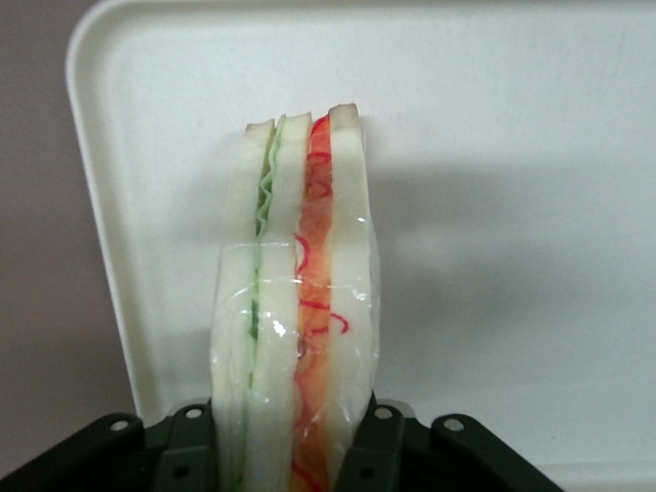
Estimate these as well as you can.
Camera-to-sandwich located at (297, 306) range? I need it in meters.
0.102 m

